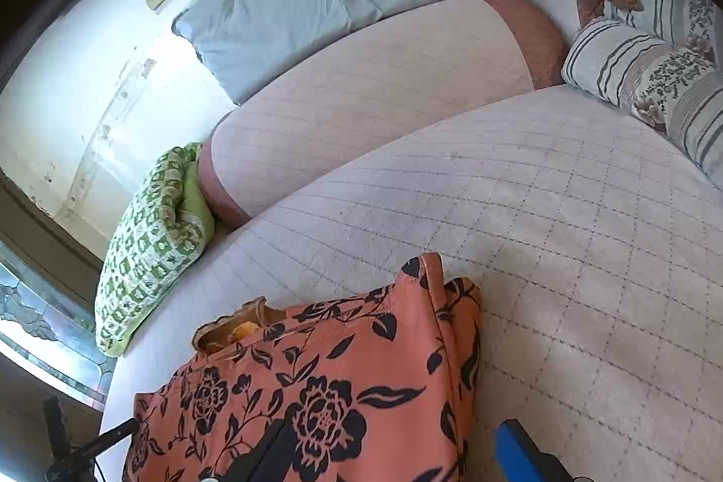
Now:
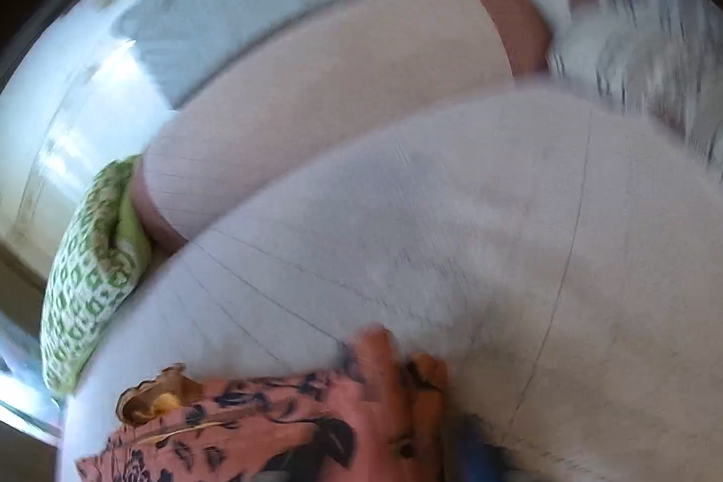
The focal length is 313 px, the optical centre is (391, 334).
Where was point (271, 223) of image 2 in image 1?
[334, 200]
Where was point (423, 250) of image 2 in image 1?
[455, 215]
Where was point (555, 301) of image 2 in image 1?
[544, 244]
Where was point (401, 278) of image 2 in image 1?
[440, 234]
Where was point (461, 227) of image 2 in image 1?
[482, 200]
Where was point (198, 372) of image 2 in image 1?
[277, 304]
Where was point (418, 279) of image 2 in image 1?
[451, 234]
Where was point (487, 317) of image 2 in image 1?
[498, 254]
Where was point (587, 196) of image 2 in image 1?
[576, 177]
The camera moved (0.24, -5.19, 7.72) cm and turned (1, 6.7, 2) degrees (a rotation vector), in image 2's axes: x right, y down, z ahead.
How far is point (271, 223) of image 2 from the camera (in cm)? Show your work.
Match in image 1: (334, 200)
Lens distortion: too large to triangulate
Depth by eye ≈ 32.0 cm
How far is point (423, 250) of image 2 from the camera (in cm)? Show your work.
Match in image 1: (455, 215)
Lens distortion: too large to triangulate
Depth by eye ≈ 20.7 cm
